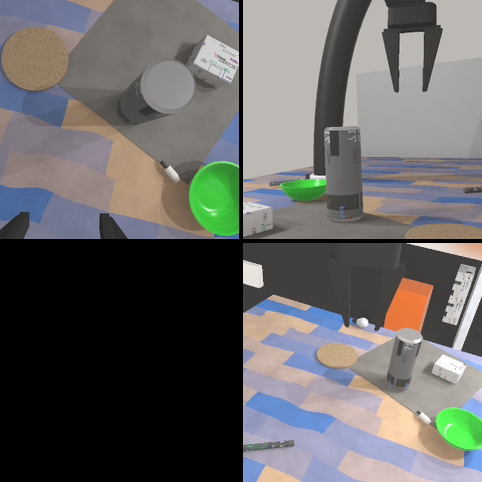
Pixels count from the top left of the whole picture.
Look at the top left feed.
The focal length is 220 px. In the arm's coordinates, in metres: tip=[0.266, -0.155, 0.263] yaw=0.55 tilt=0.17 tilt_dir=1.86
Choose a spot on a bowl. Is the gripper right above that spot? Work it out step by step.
Bowl: pixel (220, 198)
Spot straight below the gripper: (70, 174)
Gap right in the image ≈ 0.221 m
Gap up in the image ≈ -0.030 m
Image right, in the arm's axes = (cos(yaw), sin(yaw)) = (cos(0.55), sin(0.55)) = (0.853, 0.523)
Image up, in the arm's axes = (-sin(yaw), cos(yaw)) = (-0.523, 0.853)
Move = gap right * image right + gap up * image up = 0.221 * (0.853, 0.523) + (-0.030) * (-0.523, 0.853) = (0.204, 0.090) m
Target = tip + move = (0.266, -0.155) + (0.204, 0.090) = (0.470, -0.065) m
Distance to move = sqrt(0.204^2 + 0.090^2) = 0.223 m
Lined up (within 0.02 m)? 0.223 >= 0.02, so no
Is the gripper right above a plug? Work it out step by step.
Plug: pixel (170, 171)
Spot straight below the gripper: (70, 174)
Gap right in the image ≈ 0.143 m
Gap up in the image ≈ 0.007 m
Image right, in the arm's axes = (cos(yaw), sin(yaw)) = (cos(0.55), sin(0.55)) = (0.853, 0.523)
Image up, in the arm's axes = (-sin(yaw), cos(yaw)) = (-0.523, 0.853)
Move = gap right * image right + gap up * image up = 0.143 * (0.853, 0.523) + 0.007 * (-0.523, 0.853) = (0.118, 0.081) m
Target = tip + move = (0.266, -0.155) + (0.118, 0.081) = (0.384, -0.074) m
Distance to move = sqrt(0.118^2 + 0.081^2) = 0.143 m
Lined up (within 0.02 m)? 0.143 >= 0.02, so no
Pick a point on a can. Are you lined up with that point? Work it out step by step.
Can: pixel (157, 93)
Spot straight below the gripper: (70, 174)
Gap right in the image ≈ 0.078 m
Gap up in the image ≈ 0.092 m
Image right, in the arm's axes = (cos(yaw), sin(yaw)) = (cos(0.55), sin(0.55)) = (0.853, 0.523)
Image up, in the arm's axes = (-sin(yaw), cos(yaw)) = (-0.523, 0.853)
Move = gap right * image right + gap up * image up = 0.078 * (0.853, 0.523) + 0.092 * (-0.523, 0.853) = (0.018, 0.119) m
Target = tip + move = (0.266, -0.155) + (0.018, 0.119) = (0.284, -0.036) m
Distance to move = sqrt(0.018^2 + 0.119^2) = 0.120 m
Lined up (within 0.02 m)? 0.120 >= 0.02, so no
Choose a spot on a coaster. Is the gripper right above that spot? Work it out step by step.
Coaster: pixel (35, 59)
Spot straight below the gripper: (70, 174)
Gap right in the image ≈ -0.057 m
Gap up in the image ≈ 0.169 m
Image right, in the arm's axes = (cos(yaw), sin(yaw)) = (cos(0.55), sin(0.55)) = (0.853, 0.523)
Image up, in the arm's axes = (-sin(yaw), cos(yaw)) = (-0.523, 0.853)
Move = gap right * image right + gap up * image up = -0.057 * (0.853, 0.523) + 0.169 * (-0.523, 0.853) = (-0.137, 0.114) m
Target = tip + move = (0.266, -0.155) + (-0.137, 0.114) = (0.129, -0.041) m
Distance to move = sqrt((-0.137)^2 + 0.114^2) = 0.178 m
Lined up (within 0.02 m)? 0.178 >= 0.02, so no
